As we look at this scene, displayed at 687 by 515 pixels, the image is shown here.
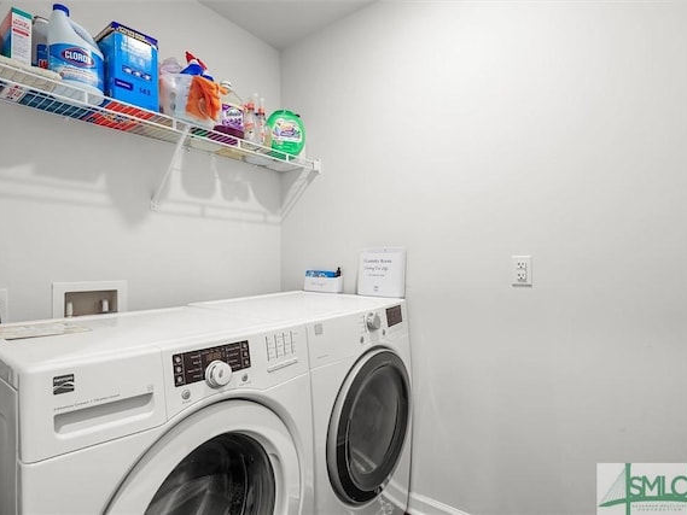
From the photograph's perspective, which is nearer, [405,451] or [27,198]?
[27,198]

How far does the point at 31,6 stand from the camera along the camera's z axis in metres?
1.30

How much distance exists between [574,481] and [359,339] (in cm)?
93

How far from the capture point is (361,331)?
1.40 m

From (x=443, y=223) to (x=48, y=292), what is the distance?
5.05 ft

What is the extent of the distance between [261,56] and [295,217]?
94 cm

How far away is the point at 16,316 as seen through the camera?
4.13 ft

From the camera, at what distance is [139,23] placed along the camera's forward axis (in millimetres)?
1599

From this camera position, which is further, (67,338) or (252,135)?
(252,135)

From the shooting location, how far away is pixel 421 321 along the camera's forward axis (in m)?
1.75

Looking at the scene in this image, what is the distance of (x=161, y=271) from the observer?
5.45 ft

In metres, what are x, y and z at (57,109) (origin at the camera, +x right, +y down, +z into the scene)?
(-0.98, -0.51, 1.30)

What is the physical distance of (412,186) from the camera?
70.0 inches

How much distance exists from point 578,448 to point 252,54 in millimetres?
2366

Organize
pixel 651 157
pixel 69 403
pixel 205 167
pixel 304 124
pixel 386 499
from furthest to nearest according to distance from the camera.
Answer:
pixel 304 124 > pixel 205 167 > pixel 386 499 > pixel 651 157 > pixel 69 403

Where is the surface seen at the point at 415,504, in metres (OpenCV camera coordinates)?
(0.33, 1.12, 1.75)

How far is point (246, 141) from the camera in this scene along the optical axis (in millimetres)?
1625

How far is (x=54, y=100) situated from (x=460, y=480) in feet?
6.84

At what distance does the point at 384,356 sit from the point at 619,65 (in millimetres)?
1304

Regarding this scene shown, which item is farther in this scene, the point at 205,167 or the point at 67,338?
the point at 205,167

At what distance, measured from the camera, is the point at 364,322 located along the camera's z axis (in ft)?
4.65

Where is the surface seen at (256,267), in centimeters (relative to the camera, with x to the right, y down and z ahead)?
(-48, 5, 210)

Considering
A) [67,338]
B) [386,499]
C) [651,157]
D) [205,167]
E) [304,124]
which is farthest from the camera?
[304,124]
